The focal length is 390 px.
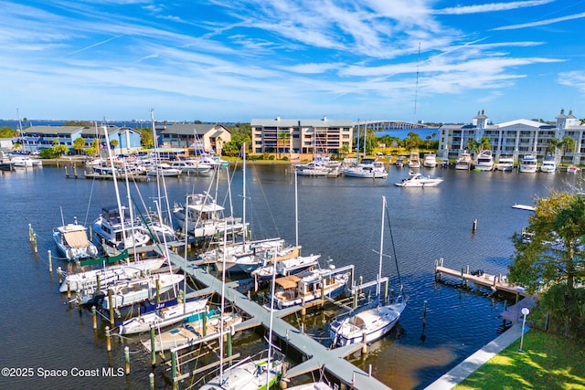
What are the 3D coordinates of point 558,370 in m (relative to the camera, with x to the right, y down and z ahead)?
(14.72, 9.73, 21.89)

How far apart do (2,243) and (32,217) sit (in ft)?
43.0

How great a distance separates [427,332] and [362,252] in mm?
17213

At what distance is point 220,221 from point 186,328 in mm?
25543

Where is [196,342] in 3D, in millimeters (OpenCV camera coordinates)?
(-6340, 9735, 25953)

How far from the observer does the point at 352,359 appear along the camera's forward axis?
2670 cm

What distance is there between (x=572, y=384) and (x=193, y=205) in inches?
1712

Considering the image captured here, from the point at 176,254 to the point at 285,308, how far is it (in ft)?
58.1

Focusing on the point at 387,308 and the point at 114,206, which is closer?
the point at 387,308

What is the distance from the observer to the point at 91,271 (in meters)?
36.1

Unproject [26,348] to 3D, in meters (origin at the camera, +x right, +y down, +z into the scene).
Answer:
(-18.32, 10.56, 27.14)

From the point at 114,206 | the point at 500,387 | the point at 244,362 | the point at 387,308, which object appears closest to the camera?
the point at 500,387

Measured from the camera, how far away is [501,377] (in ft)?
70.4

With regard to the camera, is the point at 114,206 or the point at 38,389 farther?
the point at 114,206

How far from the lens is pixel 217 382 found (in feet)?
70.7

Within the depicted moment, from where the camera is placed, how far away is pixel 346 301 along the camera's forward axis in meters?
34.6

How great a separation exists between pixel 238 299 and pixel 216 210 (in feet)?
68.7

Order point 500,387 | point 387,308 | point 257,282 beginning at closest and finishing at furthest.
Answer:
point 500,387 → point 387,308 → point 257,282

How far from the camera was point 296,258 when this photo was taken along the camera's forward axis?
39.6m

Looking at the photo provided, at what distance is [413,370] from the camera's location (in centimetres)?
2544

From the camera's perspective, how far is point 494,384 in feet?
68.4

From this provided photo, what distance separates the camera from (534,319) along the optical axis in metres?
25.8

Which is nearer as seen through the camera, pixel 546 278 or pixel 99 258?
pixel 546 278
